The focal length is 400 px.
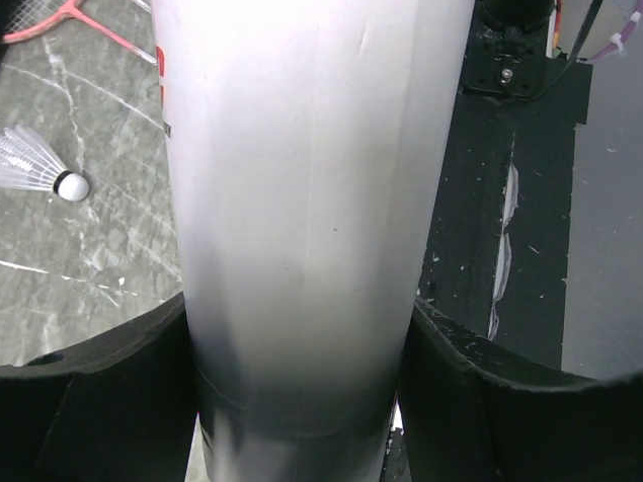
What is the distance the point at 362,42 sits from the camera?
61 millimetres

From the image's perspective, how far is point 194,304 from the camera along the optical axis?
3.60 inches

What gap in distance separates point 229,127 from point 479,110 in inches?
14.14

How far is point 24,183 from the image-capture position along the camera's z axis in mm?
396

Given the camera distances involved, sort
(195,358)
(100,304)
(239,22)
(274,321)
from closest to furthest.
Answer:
1. (239,22)
2. (274,321)
3. (195,358)
4. (100,304)

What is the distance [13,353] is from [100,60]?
1.037 feet

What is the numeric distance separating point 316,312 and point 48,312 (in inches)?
14.76

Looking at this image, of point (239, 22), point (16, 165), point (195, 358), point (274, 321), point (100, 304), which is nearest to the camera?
point (239, 22)

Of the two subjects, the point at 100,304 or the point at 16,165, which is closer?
the point at 100,304

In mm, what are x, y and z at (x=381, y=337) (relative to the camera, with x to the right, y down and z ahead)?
(14, 22, 89)

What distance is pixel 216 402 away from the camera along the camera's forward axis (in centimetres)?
9.8

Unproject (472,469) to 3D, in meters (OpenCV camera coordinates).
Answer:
(0.027, 0.041, 0.071)

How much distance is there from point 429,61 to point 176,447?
111 millimetres

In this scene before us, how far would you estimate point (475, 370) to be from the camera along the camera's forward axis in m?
0.070

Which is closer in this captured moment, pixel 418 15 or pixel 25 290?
pixel 418 15

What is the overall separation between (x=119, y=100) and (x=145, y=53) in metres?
0.061

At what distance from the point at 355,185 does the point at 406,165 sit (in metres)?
0.010

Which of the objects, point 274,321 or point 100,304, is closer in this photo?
point 274,321

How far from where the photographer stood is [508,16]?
1.225ft

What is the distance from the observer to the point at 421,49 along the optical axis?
65mm

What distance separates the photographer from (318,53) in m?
0.061

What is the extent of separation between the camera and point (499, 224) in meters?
0.337

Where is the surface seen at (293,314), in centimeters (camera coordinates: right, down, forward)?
(-0.6, 1.5, 8.0)
